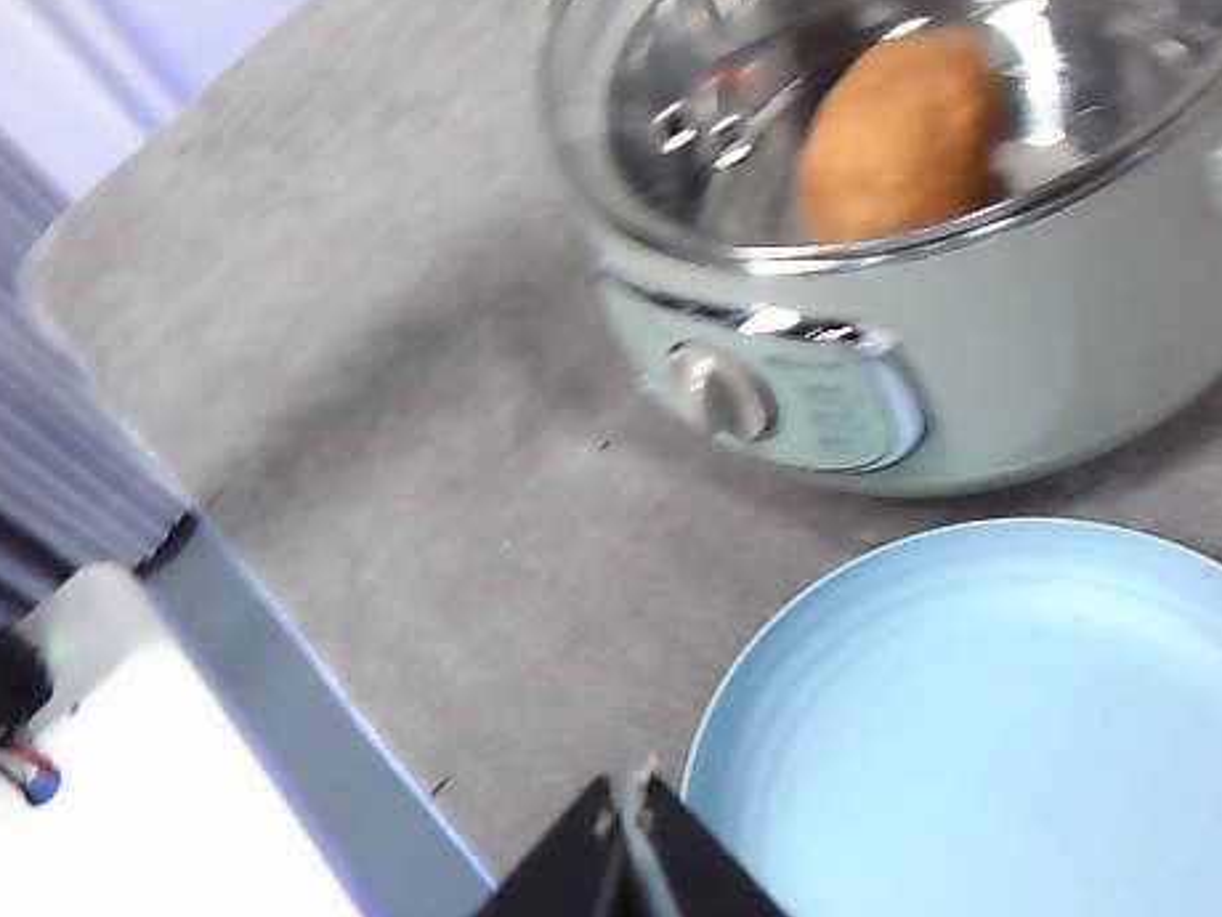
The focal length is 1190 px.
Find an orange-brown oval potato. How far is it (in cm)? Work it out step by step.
Pixel: (899, 147)
Opposite edges: (804, 152), (997, 113)
Span in the image = √((997 − 804)² + (152 − 113)²) = 197 px
True span ≈ 6.4 cm
Distance from the camera = focal length × true span / span in the image = 1190 × 6.4 / 197 = 38.7 cm
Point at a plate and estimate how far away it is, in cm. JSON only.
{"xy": [1045, 766], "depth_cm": 36.8}
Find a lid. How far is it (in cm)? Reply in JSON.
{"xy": [697, 59], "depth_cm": 44.6}
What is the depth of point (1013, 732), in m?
0.38
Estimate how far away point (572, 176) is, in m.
0.39
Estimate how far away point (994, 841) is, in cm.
36.3
